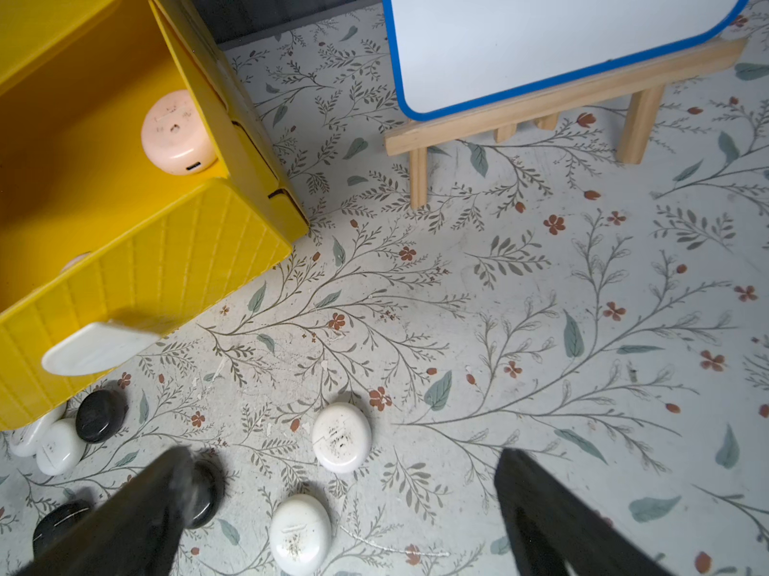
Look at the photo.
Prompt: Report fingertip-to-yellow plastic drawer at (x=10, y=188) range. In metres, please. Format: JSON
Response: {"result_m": 0.302}

